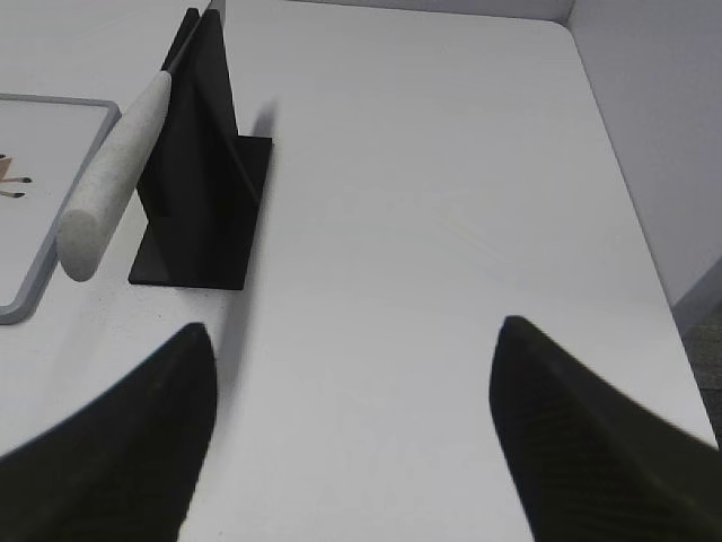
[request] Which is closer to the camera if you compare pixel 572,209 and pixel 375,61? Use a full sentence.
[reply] From the camera's viewpoint, the closer of pixel 572,209 and pixel 375,61 is pixel 572,209.
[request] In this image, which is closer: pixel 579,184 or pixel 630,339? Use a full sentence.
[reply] Of the two, pixel 579,184 and pixel 630,339, the one nearest the camera is pixel 630,339.
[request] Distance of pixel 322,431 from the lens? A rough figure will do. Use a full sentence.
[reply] The picture puts pixel 322,431 at a depth of 0.33 m.
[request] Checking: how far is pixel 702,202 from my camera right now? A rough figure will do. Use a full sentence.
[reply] Measured from the camera, pixel 702,202 is 0.38 m away.
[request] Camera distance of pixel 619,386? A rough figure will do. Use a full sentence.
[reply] From the look of it, pixel 619,386 is 0.36 m from the camera.
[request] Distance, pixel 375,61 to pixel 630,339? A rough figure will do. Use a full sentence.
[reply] The estimated distance from pixel 630,339 to pixel 375,61 is 0.35 m.
